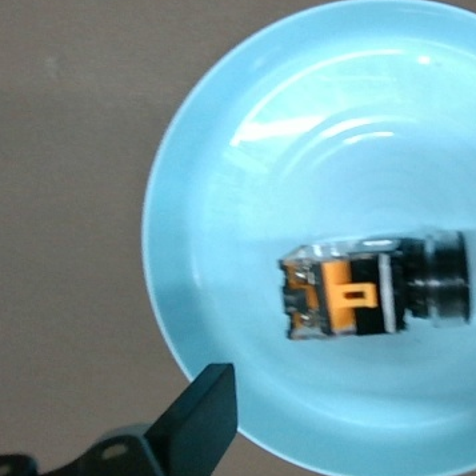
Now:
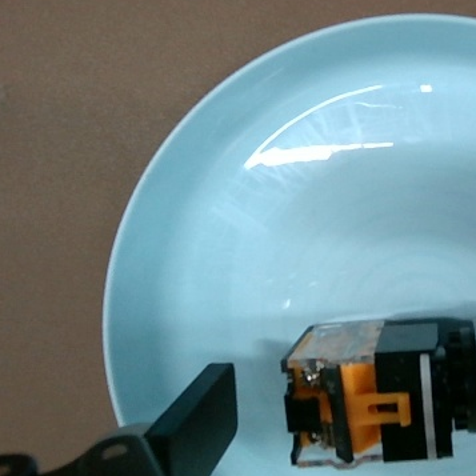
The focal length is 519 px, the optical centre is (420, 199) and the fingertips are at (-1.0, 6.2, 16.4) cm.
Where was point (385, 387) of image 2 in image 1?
[355, 278]
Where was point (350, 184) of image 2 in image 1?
[334, 136]
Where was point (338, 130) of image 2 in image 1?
[323, 90]
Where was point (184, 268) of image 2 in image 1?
[203, 200]
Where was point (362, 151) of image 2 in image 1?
[342, 108]
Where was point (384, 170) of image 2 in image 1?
[361, 125]
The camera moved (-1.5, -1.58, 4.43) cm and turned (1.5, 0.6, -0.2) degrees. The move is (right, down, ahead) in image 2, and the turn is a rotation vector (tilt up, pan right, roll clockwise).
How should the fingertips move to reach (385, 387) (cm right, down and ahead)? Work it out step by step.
Same point in image 1: (355, 278)
Lens distortion: small
Without the rotation = (355, 278) rotated by (-1.5, -0.6, 0.2) degrees = (349, 292)
Shift in y = 292 − 387 = -95 px
Pixels from centre = 292 − 199 = 93 px
Depth = (focal length × move down − pixels from centre × move ahead) ÷ shift = (519 × (-1.58) − 93 × 4.43) ÷ (-95) = (-820.02 − 411.99) ÷ (-95) = -1232.01 ÷ (-95) = 13.0 cm
Right of the camera = (x − centre x) × depth ÷ focal length = (385 − 420) × 13.0 ÷ 519 = -0.9 cm
Down from the camera = (y − centre y) × depth ÷ focal length = (387 − 199) × 13.0 ÷ 519 = 4.7 cm
From the fingertips = (right, down, depth) − fingertips = (-0.9, 4.7, 13.0) − (-1.0, 6.2, 16.4) = (0.1, -1.5, -3.4) cm
Would the fingertips close on that exact spot? no
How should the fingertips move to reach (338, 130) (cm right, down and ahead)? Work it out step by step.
Same point in image 1: (323, 90)
Lens distortion: small
Without the rotation = (323, 90) rotated by (-1.5, -0.6, 0.2) degrees = (318, 104)
Shift in y = 104 − 130 = -26 px
Pixels from centre = 104 − 199 = -95 px
Depth = (focal length × move down − pixels from centre × move ahead) ÷ shift = (519 × (-1.58) − (-95) × 4.43) ÷ (-26) = (-820.02 − (-420.85)) ÷ (-26) = -399.17 ÷ (-26) = 15.4 cm
Right of the camera = (x − centre x) × depth ÷ focal length = (338 − 420) × 15.4 ÷ 519 = -2.4 cm
Down from the camera = (y − centre y) × depth ÷ focal length = (130 − 199) × 15.4 ÷ 519 = -2.0 cm
From the fingertips = (right, down, depth) − fingertips = (-2.4, -2.0, 15.4) − (-1.0, 6.2, 16.4) = (-1.4, -8.2, -1.0) cm
Would the fingertips close on that exact spot? no
